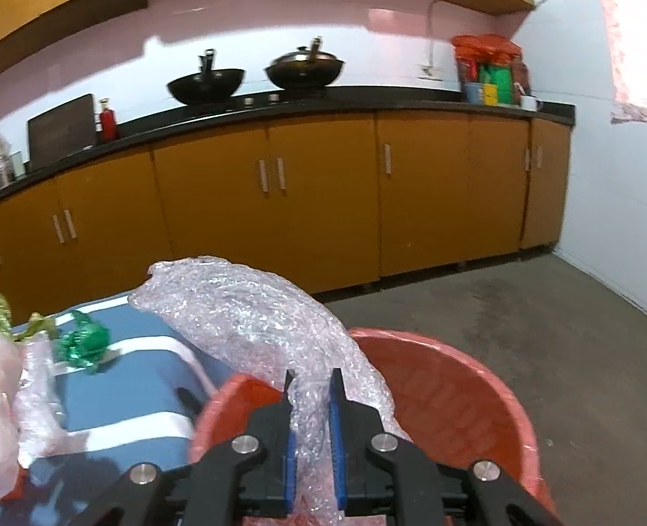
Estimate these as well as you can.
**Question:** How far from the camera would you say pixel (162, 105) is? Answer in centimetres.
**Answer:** 131.2 cm.

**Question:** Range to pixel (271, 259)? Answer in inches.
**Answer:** 46.1 in from the camera.

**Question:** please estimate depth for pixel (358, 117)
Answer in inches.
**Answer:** Estimated at 41.2 in.

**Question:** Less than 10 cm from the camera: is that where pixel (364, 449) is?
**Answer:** Yes

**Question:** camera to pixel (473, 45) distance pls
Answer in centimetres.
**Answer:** 138.4 cm or so.

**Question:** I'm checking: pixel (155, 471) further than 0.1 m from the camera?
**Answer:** No

